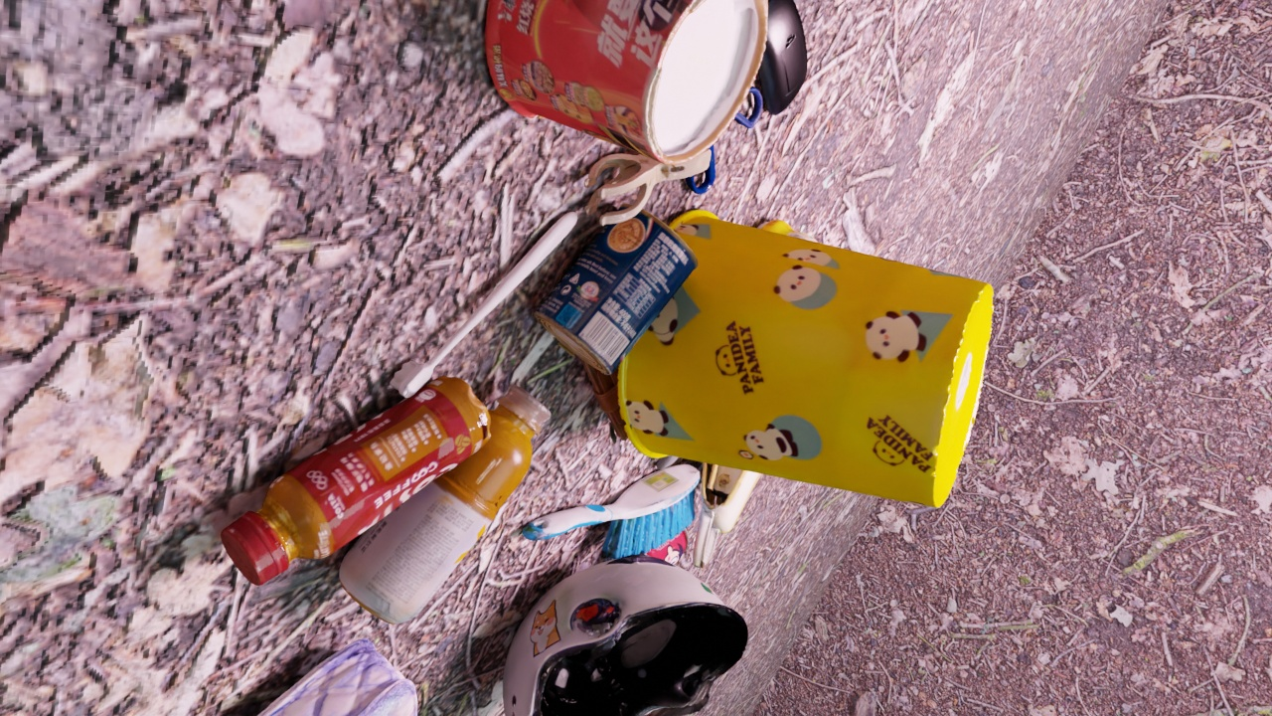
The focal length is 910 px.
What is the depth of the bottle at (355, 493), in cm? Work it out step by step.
Edges: (234, 565), (480, 400)
True span across the line of sight ≈ 18.8 cm
Span in pixels = sqrt((480 - 234)^2 + (565 - 400)^2) = 296 px
Depth = focal length * true span / span in pixels = 910 * 18.8 / 296 = 57.8 cm
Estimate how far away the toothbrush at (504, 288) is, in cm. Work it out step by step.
Edges: (397, 391), (577, 211)
True span across the line of sight ≈ 17.3 cm
Span in pixels = sqrt((577 - 397)^2 + (391 - 211)^2) = 255 px
Depth = focal length * true span / span in pixels = 910 * 17.3 / 255 = 61.7 cm
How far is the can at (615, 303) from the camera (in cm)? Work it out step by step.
Edges: (666, 224), (565, 348)
True span across the line of sight ≈ 12.1 cm
Span in pixels = sqrt((666 - 565)^2 + (348 - 224)^2) = 160 px
Depth = focal length * true span / span in pixels = 910 * 12.1 / 160 = 68.8 cm
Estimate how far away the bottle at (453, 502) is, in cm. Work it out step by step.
Edges: (534, 400), (362, 608)
True span across the line of sight ≈ 19.8 cm
Span in pixels = sqrt((534 - 362)^2 + (608 - 400)^2) = 270 px
Depth = focal length * true span / span in pixels = 910 * 19.8 / 270 = 66.7 cm
